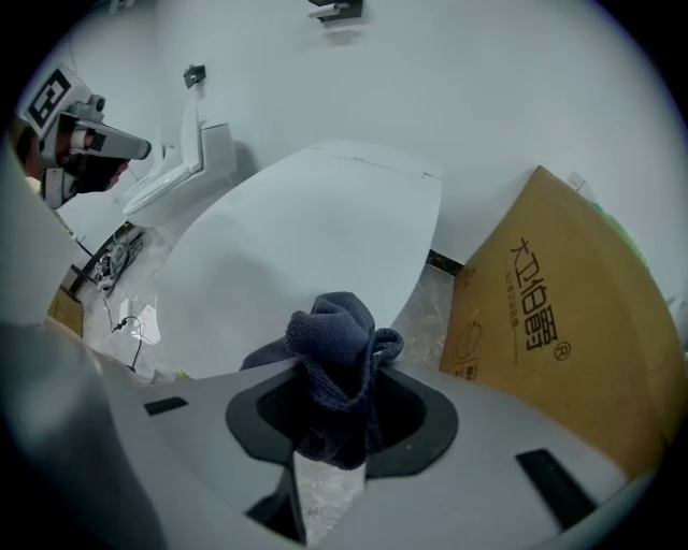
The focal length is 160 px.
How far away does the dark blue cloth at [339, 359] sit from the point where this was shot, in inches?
Roughly 3.2 in

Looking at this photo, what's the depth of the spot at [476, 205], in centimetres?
Roughly 52.2 cm

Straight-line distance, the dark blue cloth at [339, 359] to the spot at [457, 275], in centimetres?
Roughly 90.5 cm

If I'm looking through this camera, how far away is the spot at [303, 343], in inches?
Roughly 3.1 in

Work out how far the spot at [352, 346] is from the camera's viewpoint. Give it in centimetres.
Roughly 8.6 cm

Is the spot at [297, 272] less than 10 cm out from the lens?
No

